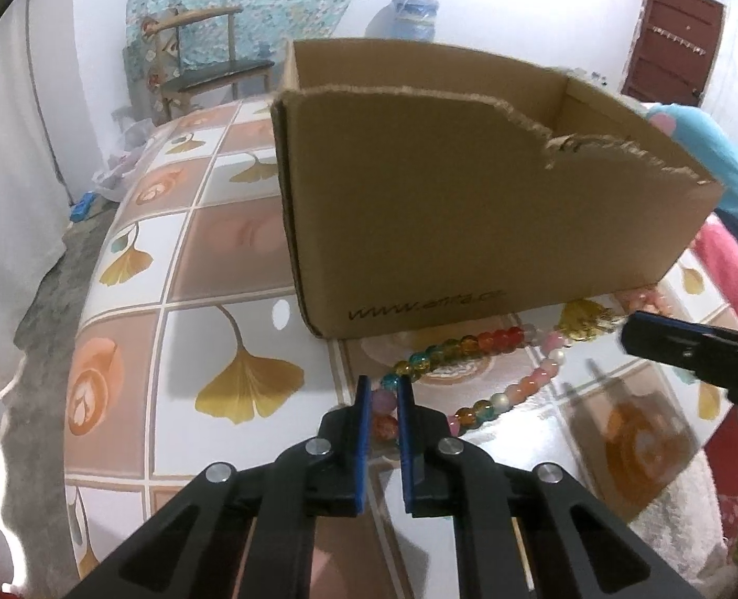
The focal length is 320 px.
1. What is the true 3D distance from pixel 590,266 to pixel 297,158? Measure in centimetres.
Approximately 16 cm
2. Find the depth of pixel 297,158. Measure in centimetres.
Approximately 8 cm
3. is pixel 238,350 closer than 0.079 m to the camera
No
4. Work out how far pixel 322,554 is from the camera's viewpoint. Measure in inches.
Approximately 4 in
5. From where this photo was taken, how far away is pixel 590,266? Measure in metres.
Approximately 0.15 m
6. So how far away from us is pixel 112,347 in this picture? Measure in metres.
Approximately 0.14 m
